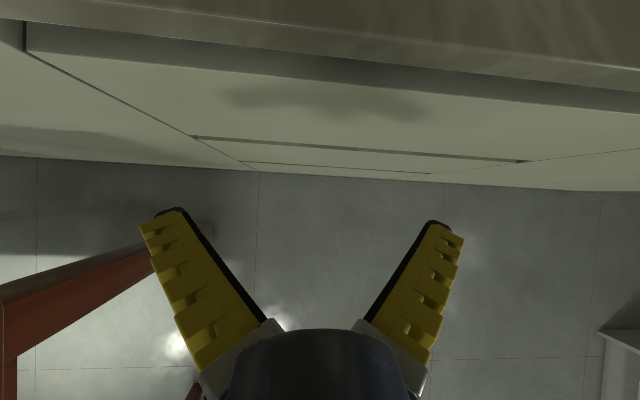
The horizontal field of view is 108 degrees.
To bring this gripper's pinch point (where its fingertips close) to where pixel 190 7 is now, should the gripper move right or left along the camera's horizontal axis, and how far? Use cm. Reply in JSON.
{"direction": "left", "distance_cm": 4.2}

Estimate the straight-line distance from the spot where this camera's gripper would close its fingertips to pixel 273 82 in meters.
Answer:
0.090

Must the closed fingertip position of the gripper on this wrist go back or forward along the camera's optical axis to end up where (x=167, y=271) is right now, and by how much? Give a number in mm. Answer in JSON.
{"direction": "back", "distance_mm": 41}

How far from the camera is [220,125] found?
245 mm

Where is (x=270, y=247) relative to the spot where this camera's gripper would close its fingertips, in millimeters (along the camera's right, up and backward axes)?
(-199, -180, -839)

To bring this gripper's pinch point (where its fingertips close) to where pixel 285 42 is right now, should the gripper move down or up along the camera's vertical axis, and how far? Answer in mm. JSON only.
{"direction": "up", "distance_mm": 82}

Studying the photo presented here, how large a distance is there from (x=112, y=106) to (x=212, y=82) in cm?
12.7

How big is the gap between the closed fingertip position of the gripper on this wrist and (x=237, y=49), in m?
0.107

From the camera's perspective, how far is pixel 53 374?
0.895 m

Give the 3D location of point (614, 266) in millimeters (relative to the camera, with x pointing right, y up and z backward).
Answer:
(1434, -324, -1137)

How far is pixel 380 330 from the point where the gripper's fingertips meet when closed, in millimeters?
61

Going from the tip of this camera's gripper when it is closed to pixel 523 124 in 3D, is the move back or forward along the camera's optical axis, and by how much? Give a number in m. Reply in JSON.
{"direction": "forward", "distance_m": 0.068}

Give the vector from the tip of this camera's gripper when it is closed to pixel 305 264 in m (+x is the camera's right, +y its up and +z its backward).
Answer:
(-0.056, -0.255, -0.857)

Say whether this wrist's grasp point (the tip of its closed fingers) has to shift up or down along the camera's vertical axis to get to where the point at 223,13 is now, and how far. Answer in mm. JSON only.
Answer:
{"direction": "up", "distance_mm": 84}

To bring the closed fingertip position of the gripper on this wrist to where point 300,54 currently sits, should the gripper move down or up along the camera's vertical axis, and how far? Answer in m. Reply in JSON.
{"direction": "up", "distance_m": 0.098}

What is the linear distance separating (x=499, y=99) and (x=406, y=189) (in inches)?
35.51

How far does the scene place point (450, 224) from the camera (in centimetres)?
103.9

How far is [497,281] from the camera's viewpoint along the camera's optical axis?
1075 millimetres

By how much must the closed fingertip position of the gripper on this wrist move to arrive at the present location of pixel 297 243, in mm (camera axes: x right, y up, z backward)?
(-89, -166, -850)

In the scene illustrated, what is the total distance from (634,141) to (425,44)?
0.283 metres
